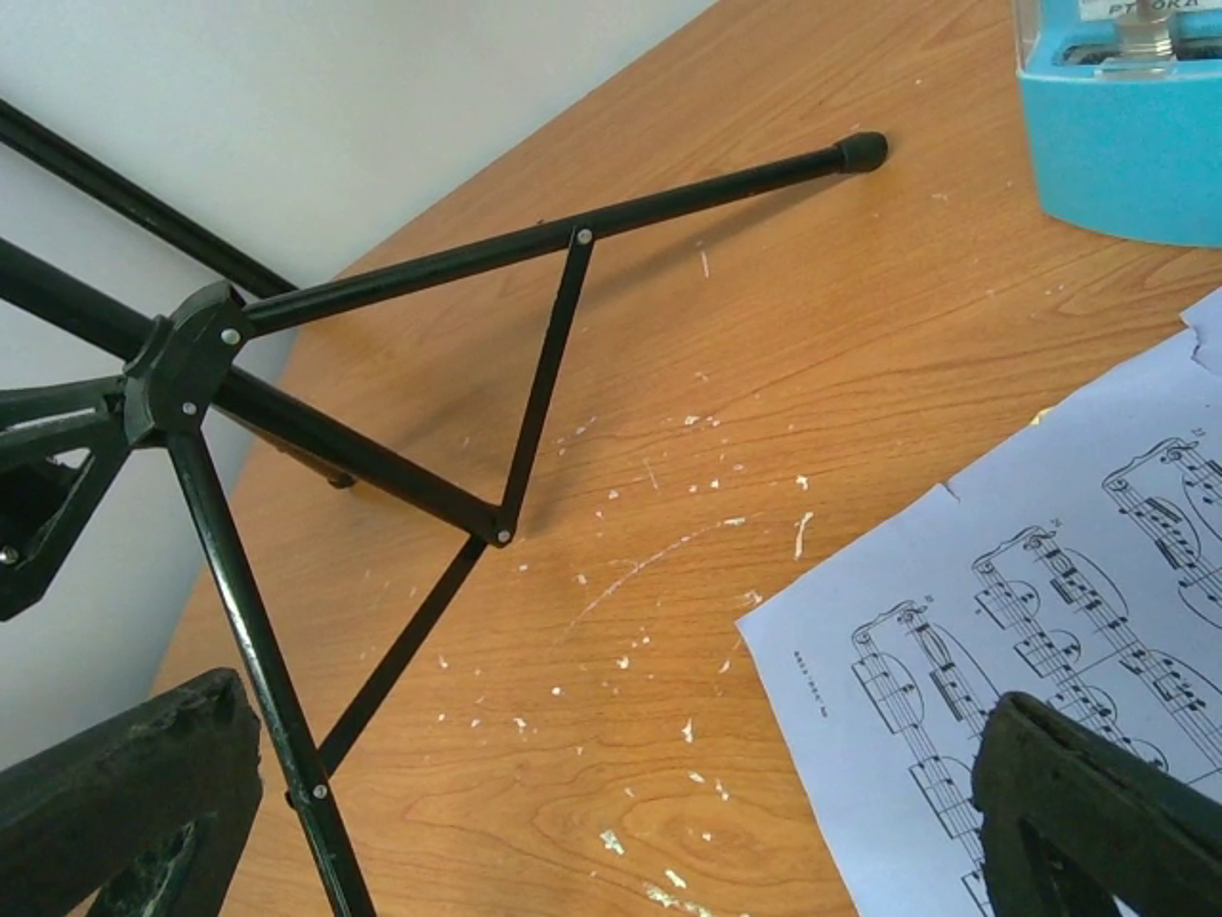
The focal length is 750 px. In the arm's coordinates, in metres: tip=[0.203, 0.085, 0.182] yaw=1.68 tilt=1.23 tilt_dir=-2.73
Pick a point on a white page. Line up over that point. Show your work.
White page: at (1016, 581)
Going straight down, the gripper lands at: (1034, 866)
Offset right in the image ≈ 0.021 m (as if seen from straight overhead; perspective puts the point's pixel left of the landing spot)
Offset up in the image ≈ 0.078 m
Image right, in the arm's axes = (cos(yaw), sin(yaw)) = (cos(1.68), sin(1.68)) = (-0.109, 0.994)
Image up, in the arm's axes = (-sin(yaw), cos(yaw)) = (-0.994, -0.109)
Move = offset right × image right + offset up × image up = 0.021 × (-0.109, 0.994) + 0.078 × (-0.994, -0.109) = (-0.080, 0.012) m
Goal = tip + move = (0.203, 0.085) + (-0.080, 0.012) = (0.123, 0.097) m
Distance to move = √((-0.080)² + 0.012²) = 0.081 m
Lined up already (within 0.02 m)? 0.081 ≥ 0.02, so no
